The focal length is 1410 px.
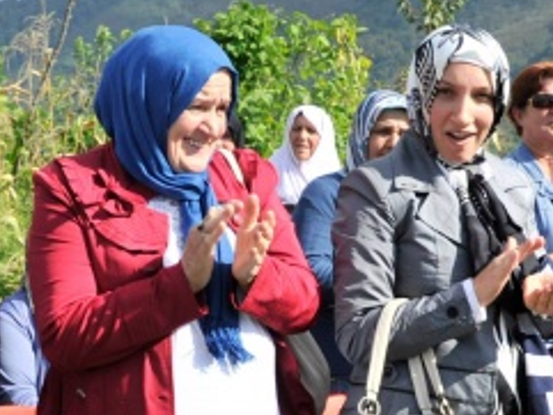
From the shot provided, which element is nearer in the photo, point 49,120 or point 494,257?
point 494,257

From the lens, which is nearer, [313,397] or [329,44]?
[313,397]

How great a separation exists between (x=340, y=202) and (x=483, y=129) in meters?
0.40

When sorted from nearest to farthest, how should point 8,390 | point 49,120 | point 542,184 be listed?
point 8,390
point 542,184
point 49,120

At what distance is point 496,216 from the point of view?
11.7 ft

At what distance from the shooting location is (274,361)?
340cm

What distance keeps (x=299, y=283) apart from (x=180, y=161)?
41 centimetres

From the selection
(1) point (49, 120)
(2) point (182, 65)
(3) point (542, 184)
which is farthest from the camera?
(1) point (49, 120)

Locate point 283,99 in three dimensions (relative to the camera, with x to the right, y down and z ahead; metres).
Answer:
(0.05, -0.80, 10.47)

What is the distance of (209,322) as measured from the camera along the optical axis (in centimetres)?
327

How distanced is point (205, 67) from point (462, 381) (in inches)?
39.2

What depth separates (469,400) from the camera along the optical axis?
3.48 metres

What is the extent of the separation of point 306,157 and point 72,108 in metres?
3.86

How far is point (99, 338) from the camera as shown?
3105mm

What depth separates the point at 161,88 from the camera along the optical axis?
3.25 m

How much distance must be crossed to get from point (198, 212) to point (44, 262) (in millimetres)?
391

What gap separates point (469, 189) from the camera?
360cm

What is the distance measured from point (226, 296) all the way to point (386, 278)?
1.43 ft

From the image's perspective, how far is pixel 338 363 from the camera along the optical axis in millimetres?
5326

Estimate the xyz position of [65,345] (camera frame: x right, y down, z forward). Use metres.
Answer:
(-0.47, 0.31, 3.14)

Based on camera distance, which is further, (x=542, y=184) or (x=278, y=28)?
(x=278, y=28)

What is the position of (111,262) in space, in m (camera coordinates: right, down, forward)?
(-0.39, 0.13, 3.26)

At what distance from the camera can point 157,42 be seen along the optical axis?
130 inches
